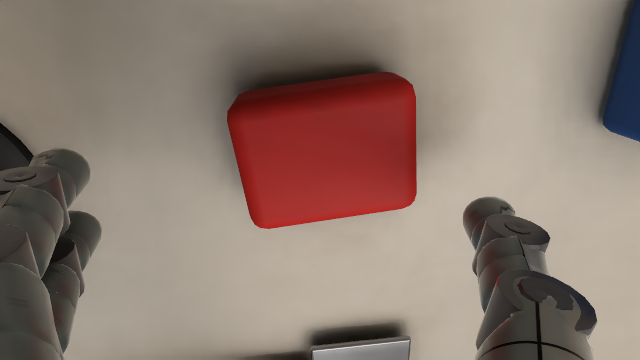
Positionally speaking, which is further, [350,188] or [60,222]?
[350,188]

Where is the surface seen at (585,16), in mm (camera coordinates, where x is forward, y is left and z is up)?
(162, -123, 76)

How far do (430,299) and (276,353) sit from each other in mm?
109

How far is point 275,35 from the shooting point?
0.505 feet

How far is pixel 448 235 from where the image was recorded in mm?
207

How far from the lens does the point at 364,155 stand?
144 millimetres

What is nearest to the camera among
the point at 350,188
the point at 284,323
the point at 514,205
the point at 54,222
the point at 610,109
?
the point at 54,222

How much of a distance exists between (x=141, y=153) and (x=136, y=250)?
58 millimetres

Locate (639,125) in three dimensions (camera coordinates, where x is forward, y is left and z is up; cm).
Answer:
(15.9, -14.6, 2.5)

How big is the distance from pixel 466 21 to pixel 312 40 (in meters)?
0.071

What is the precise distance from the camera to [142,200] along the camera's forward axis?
18.1cm

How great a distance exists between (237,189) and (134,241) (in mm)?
65

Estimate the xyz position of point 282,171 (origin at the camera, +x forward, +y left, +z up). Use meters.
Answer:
(0.144, 0.016, 0.004)

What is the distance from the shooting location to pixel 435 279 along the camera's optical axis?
0.220 m

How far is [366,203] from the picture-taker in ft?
0.505

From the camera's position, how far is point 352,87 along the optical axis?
137 mm

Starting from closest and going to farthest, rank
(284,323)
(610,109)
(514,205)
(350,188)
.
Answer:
(350,188) < (610,109) < (514,205) < (284,323)

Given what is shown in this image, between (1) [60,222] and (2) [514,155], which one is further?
(2) [514,155]

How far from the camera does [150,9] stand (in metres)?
0.146

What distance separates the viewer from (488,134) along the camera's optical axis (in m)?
0.182

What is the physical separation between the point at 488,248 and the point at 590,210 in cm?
15.2

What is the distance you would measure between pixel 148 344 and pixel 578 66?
0.952ft

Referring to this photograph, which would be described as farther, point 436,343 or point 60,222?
point 436,343
